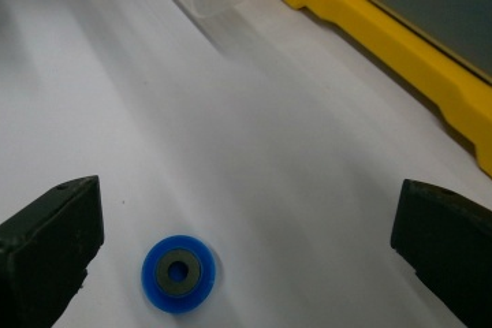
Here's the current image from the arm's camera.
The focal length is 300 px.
The blue disc sits 0.118m from the camera.
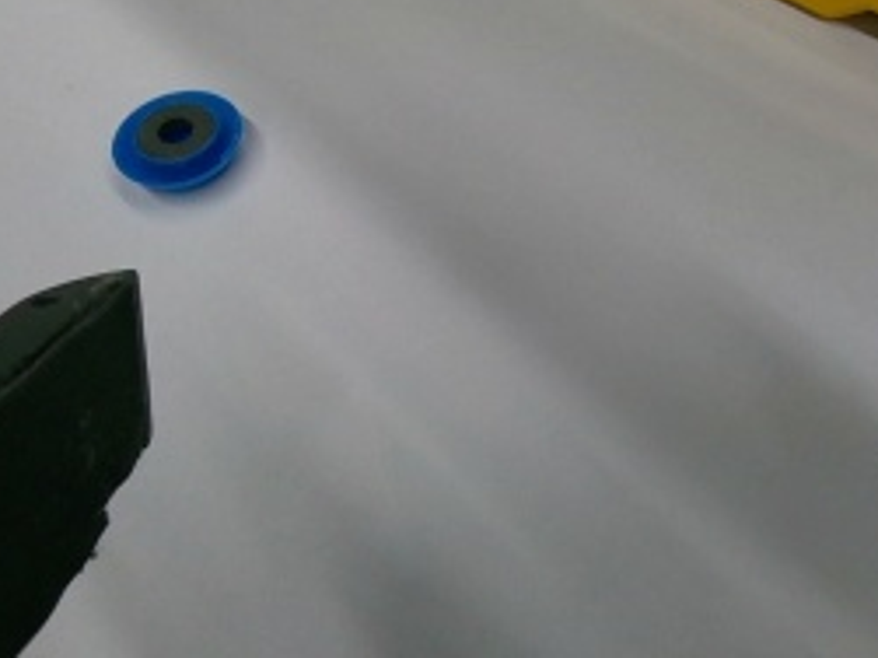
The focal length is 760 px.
The blue disc sits 0.176m from the camera.
